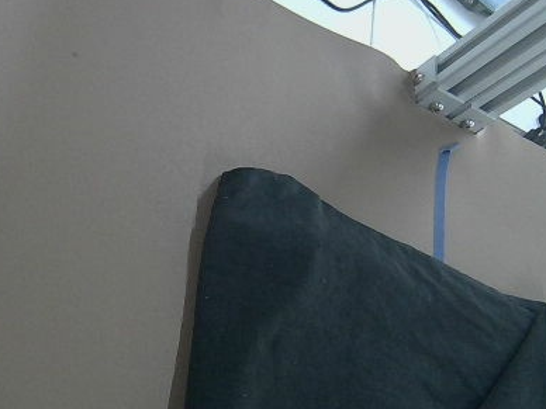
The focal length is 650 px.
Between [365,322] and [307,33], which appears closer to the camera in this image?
[365,322]

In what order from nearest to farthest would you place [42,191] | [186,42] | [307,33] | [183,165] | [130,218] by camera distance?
[42,191] → [130,218] → [183,165] → [186,42] → [307,33]

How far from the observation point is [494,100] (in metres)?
0.512

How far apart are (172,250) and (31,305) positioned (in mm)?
86

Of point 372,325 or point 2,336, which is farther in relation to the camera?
point 372,325

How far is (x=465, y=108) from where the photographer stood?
521 mm

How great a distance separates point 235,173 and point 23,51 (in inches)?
5.48

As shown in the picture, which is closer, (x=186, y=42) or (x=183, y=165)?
(x=183, y=165)

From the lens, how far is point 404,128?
1.667ft

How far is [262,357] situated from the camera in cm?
36.0

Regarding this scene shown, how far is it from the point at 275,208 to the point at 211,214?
42mm

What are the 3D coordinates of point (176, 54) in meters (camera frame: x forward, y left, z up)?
(0.419, 0.061, 0.095)

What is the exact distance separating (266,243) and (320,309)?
5.2 cm

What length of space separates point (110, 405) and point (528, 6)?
1.170 feet

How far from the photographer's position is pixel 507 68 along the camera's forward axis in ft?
1.567

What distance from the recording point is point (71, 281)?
324 mm

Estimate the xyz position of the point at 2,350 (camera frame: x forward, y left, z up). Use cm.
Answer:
(29.2, 12.6, -6.8)

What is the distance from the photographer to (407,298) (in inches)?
17.14

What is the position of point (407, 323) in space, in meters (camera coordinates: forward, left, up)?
(0.428, -0.086, -0.077)

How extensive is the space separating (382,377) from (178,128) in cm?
19.6

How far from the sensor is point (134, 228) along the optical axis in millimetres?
355

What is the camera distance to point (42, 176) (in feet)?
1.108

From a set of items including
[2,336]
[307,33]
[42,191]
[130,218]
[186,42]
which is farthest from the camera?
[307,33]
